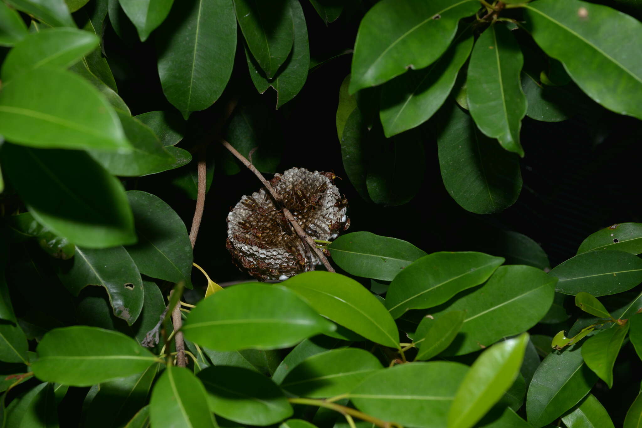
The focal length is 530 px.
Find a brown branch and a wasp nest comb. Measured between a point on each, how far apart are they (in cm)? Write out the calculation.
Brown branch: pixel (285, 210), depth ≈ 38.9 cm
Wasp nest comb: pixel (276, 234), depth ≈ 42.2 cm
Offset across the image ≈ 2.0 cm
Depth offset = 42.2 - 38.9 = 3.3 cm
Distance = √(offset across the image² + depth offset²) = √(2.0² + 3.3²) = 3.9 cm
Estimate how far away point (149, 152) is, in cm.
23.3
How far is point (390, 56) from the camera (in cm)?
25.0
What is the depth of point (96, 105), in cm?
18.6
